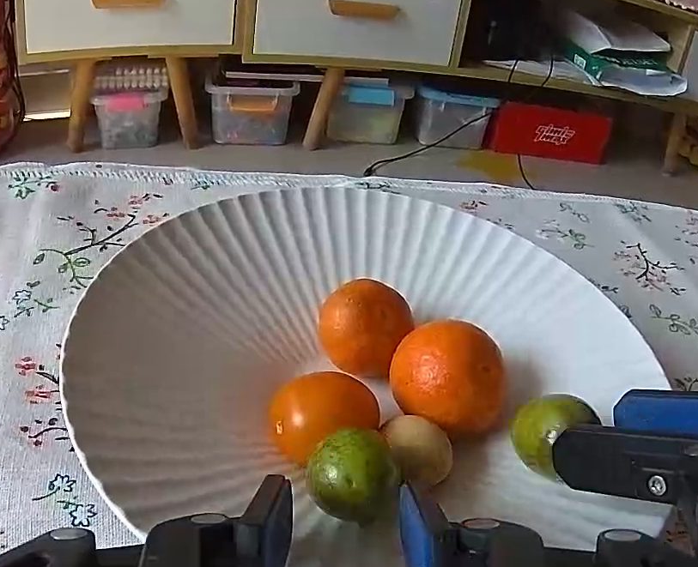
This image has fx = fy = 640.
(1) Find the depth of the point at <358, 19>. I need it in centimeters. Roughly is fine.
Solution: approximately 102 cm
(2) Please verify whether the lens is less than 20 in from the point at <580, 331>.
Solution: yes
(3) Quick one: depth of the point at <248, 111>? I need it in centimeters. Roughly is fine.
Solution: approximately 112 cm
